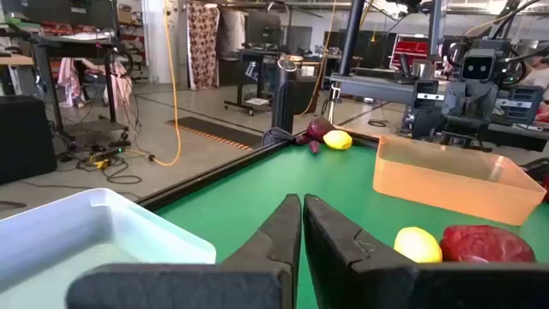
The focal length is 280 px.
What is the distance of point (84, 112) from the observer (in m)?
3.50

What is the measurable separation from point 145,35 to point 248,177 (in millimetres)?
5714

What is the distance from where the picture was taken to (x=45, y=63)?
2.30 metres

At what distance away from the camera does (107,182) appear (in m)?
2.22

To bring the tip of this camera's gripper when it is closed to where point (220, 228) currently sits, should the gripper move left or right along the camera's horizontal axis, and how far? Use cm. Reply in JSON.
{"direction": "left", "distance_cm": 8.8}

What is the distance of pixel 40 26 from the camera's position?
2278 millimetres

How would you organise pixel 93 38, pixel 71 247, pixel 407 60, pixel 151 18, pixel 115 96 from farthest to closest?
1. pixel 151 18
2. pixel 115 96
3. pixel 93 38
4. pixel 407 60
5. pixel 71 247

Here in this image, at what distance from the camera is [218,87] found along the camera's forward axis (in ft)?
20.00

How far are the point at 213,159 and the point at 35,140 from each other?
4.654 ft

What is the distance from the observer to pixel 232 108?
478.2 centimetres

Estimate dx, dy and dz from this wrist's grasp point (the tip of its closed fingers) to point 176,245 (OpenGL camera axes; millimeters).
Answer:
(-108, -67, -159)

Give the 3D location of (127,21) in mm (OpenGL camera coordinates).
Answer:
(-2751, 2503, -5059)

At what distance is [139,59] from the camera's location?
210.20 inches

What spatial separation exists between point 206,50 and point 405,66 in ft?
16.96

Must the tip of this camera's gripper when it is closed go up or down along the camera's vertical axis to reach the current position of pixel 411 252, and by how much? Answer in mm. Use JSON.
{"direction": "down", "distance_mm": 88}

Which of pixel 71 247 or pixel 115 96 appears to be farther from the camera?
pixel 115 96

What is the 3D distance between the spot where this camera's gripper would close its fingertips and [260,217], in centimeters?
31.1

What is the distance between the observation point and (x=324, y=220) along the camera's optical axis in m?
0.08

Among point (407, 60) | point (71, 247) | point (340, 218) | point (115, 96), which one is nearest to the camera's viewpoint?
point (340, 218)

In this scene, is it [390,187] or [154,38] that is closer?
[390,187]

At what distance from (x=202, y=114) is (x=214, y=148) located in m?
1.43

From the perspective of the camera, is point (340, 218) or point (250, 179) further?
point (250, 179)

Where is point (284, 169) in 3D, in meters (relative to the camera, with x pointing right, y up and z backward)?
(0.015, -0.026, -0.578)

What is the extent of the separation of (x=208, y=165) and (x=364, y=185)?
227.1 cm

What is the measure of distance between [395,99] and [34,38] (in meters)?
2.73

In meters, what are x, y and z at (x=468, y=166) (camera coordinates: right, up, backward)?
(0.410, -0.021, -0.588)

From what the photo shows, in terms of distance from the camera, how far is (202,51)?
554.0 cm
